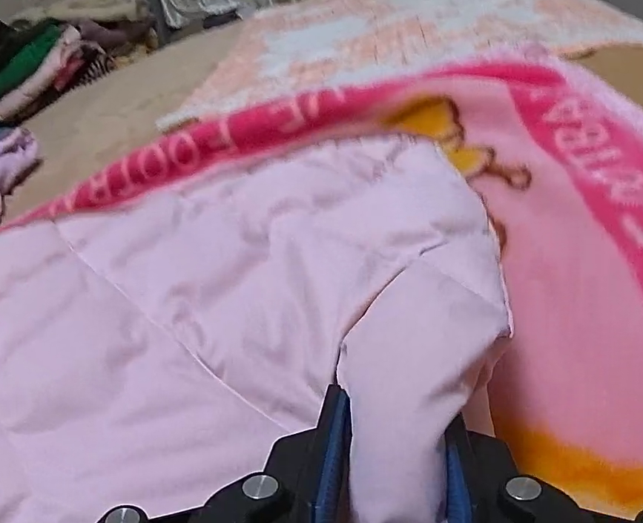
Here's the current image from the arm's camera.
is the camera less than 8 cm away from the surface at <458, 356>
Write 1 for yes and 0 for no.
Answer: 0
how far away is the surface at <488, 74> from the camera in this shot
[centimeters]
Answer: 39.3 cm
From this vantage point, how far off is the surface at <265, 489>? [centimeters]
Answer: 7.4 cm
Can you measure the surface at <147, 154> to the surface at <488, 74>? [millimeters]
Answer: 375 mm
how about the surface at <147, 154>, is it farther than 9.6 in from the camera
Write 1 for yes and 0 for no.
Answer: 1
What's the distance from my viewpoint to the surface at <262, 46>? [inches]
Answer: 35.1 in
